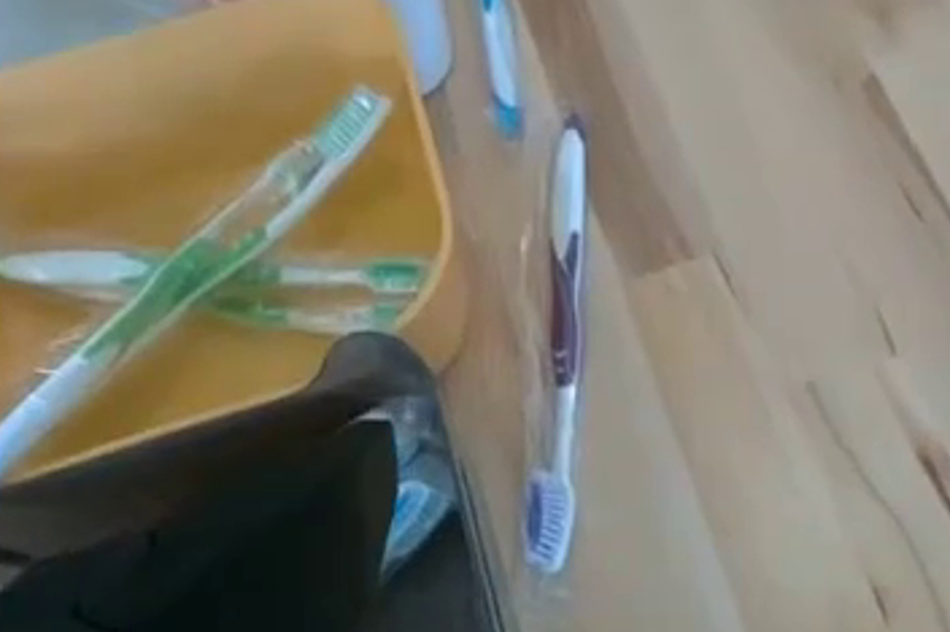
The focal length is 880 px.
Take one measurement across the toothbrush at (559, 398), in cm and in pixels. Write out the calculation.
Physical size ≈ 18.0 cm
Edges: (546, 574), (581, 124)
Size in pixels = √((581 − 546)² + (574 − 124)²) = 451 px
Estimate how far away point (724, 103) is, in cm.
36.8
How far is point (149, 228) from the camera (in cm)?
35.2
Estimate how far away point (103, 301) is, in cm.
33.8
